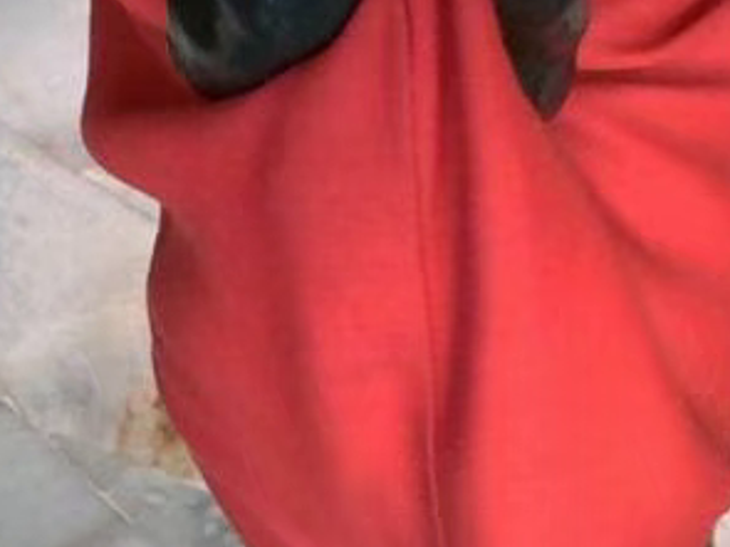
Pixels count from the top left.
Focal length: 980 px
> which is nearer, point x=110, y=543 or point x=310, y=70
Point x=310, y=70 is closer to the camera.
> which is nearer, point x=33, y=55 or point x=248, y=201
Point x=248, y=201 is closer to the camera.
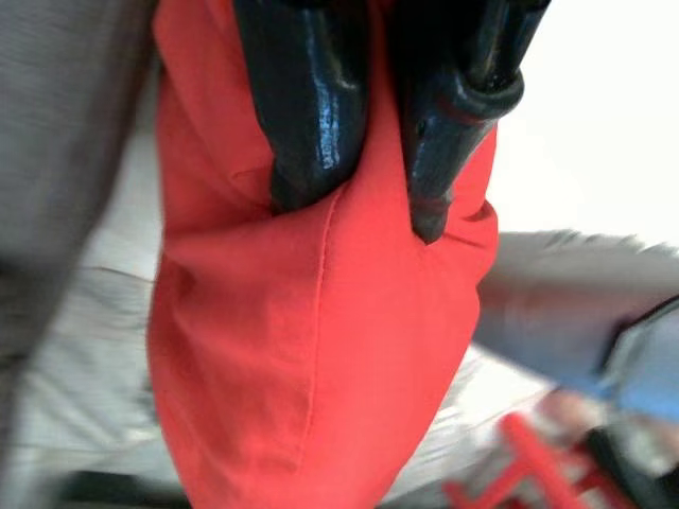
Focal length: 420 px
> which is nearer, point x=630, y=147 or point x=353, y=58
Point x=353, y=58 is closer to the camera.
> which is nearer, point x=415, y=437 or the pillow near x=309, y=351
The pillow near x=309, y=351 is closer to the camera.
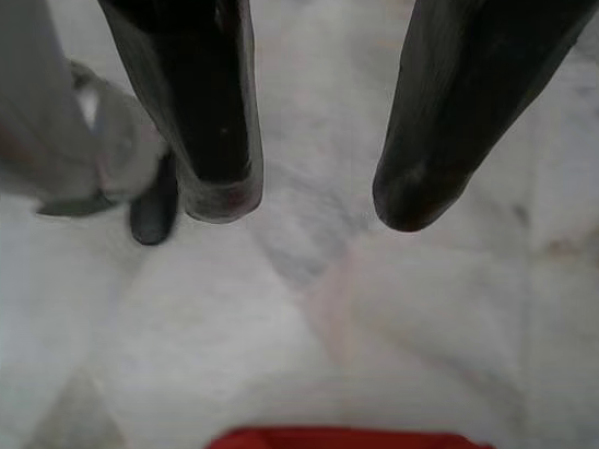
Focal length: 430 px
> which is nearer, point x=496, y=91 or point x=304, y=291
Point x=496, y=91 is closer to the camera.
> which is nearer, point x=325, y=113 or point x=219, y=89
Point x=219, y=89 is closer to the camera.
